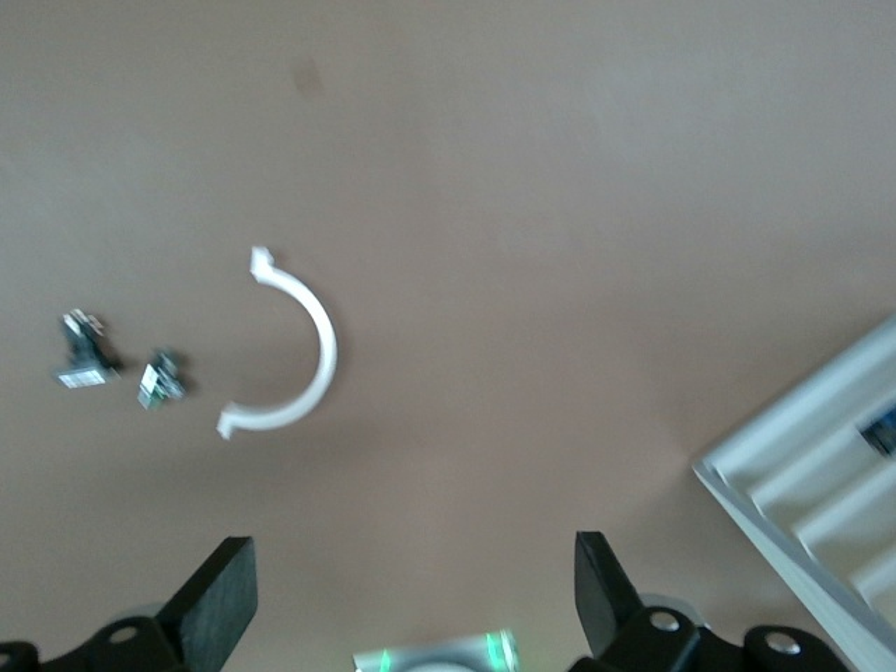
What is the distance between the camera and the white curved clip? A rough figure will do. around 56 centimeters
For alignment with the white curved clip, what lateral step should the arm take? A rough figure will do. left: 21 centimeters
